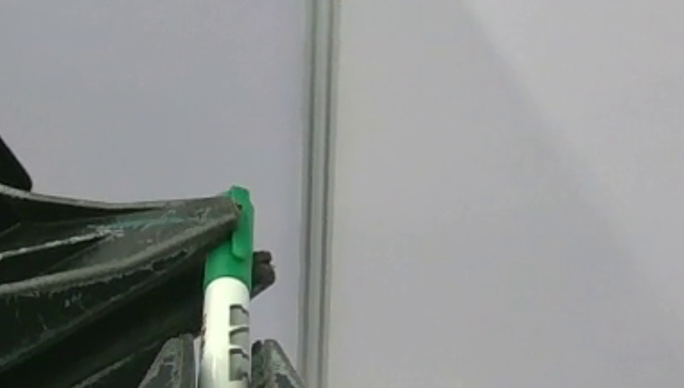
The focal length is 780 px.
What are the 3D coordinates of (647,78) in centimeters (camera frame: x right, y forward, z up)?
(26.2, 73.1, 9.9)

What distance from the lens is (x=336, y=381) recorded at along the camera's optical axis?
0.995 metres

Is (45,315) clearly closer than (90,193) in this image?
Yes

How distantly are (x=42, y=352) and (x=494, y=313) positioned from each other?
2.319 feet

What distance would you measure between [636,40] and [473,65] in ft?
0.537

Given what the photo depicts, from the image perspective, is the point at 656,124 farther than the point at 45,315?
Yes

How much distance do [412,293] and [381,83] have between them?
0.245 meters

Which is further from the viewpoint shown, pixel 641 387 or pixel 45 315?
pixel 641 387

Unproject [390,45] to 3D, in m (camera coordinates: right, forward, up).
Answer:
(0.051, 0.912, 0.165)

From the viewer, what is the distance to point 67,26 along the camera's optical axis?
0.750 meters

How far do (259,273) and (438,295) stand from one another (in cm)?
70.6

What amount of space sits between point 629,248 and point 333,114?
0.385 metres

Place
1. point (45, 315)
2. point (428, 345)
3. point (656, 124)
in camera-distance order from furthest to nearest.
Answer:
1. point (428, 345)
2. point (656, 124)
3. point (45, 315)

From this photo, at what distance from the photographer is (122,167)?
795 millimetres

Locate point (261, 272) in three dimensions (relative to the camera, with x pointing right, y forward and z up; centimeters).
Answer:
(-2.1, 19.6, -2.0)

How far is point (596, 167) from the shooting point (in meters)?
0.763

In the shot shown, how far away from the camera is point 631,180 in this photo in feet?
2.436

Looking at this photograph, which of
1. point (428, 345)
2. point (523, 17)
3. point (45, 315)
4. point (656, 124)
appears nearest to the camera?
point (45, 315)

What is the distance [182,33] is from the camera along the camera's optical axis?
2.737 feet

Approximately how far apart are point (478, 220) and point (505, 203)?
0.118 ft

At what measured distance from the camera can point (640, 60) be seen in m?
0.735

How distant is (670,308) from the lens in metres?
0.721

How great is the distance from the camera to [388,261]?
0.929 metres
